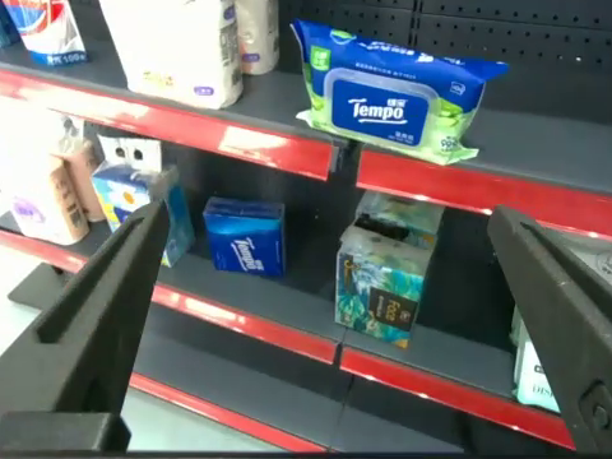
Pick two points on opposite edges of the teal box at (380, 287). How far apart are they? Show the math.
Physical size ≈ 13.1 cm
Edge pixels: (337, 275), (420, 298)
Size in pixels = √((420 - 337)² + (298 - 275)²) = 86 px
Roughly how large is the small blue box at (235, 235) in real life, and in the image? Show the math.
Physical size ≈ 14.7 cm
Edge pixels: (208, 233), (283, 240)
Size in pixels = √((283 - 208)² + (240 - 233)²) = 75 px
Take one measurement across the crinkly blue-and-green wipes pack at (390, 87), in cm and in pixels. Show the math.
Physical size ≈ 9.6 cm
Edge pixels: (378, 144), (399, 47)
Size in pixels = √((399 - 378)² + (144 - 47)²) = 99 px
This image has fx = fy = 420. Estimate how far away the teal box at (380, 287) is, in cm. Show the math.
Distance from the camera = focal length × physical size / size in pixels = 420 × 13.1 / 86 = 64.0 cm
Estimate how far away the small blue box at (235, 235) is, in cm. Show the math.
Distance from the camera = focal length × physical size / size in pixels = 420 × 14.7 / 75 = 82.3 cm
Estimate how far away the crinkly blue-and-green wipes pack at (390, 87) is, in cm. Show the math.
Distance from the camera = focal length × physical size / size in pixels = 420 × 9.6 / 99 = 40.7 cm
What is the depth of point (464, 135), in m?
0.463
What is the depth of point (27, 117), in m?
0.808
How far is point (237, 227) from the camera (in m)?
0.786
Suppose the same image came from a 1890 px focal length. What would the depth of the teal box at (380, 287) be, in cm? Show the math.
Distance from the camera = focal length × physical size / size in pixels = 1890 × 13.1 / 86 = 287.9 cm
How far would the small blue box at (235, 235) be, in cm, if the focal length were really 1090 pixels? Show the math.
Distance from the camera = focal length × physical size / size in pixels = 1090 × 14.7 / 75 = 213.6 cm
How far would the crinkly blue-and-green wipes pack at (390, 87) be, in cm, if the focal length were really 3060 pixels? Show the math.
Distance from the camera = focal length × physical size / size in pixels = 3060 × 9.6 / 99 = 296.7 cm
